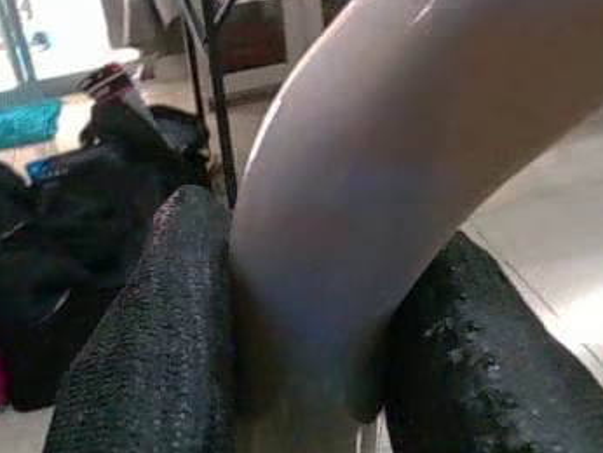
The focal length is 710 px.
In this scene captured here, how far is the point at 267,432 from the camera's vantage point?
78mm

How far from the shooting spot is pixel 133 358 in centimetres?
6.1

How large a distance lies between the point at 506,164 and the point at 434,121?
0.011 metres

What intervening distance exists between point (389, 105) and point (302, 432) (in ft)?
0.132

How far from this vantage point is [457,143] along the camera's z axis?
6.4 cm

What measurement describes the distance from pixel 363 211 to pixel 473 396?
1.9 centimetres

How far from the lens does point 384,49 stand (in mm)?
62

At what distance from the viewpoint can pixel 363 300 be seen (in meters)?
0.074

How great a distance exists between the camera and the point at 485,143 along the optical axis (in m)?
0.065

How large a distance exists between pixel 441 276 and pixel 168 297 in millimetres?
30

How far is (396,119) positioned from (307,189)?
0.034ft

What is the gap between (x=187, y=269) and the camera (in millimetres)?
67

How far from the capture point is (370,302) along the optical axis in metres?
0.074

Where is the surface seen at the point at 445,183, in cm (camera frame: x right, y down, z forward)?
(1.3, -0.4, 6.8)

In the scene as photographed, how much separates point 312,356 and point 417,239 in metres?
0.017

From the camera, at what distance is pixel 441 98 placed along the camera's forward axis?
61 mm

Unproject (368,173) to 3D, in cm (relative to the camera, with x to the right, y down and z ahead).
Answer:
(0.6, -0.5, 6.6)

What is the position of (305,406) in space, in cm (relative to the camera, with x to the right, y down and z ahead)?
(0.0, 2.0, 8.0)
